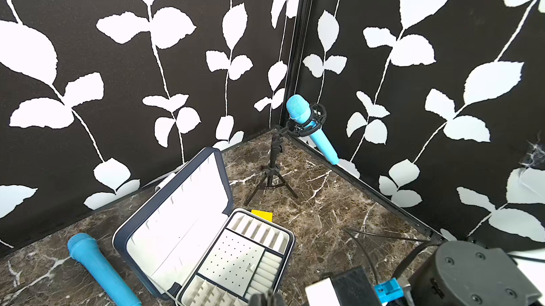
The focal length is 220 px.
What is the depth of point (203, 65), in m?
0.593
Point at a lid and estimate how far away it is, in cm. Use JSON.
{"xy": [163, 240], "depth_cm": 36.1}
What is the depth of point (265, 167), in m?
0.724
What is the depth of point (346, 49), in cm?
68.9
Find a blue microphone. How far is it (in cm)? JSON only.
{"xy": [298, 107], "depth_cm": 48.4}
